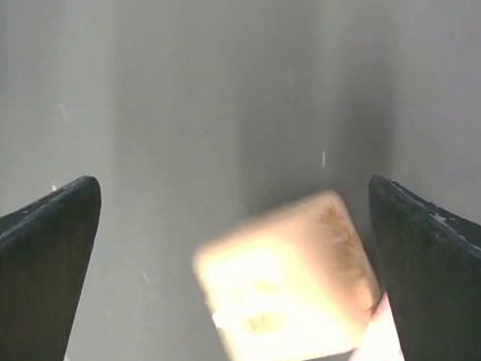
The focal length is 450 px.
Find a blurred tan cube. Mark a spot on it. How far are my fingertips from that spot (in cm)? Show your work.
Where the fingertips would meet: at (233, 186), depth ≈ 14.9 cm
Blurred tan cube: at (286, 282), depth ≈ 18.0 cm
Forward = object depth − fingertip depth = 18.0 − 14.9 = 3.1 cm
Right of the fingertips ≈ 2.1 cm
Down from the fingertips ≈ 4.4 cm
Distance = √(forward² + right² + down²) = √(3.1² + 2.1² + 4.4²) = 5.8 cm
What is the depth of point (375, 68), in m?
0.231
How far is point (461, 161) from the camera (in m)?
0.220
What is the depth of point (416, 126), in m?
0.225
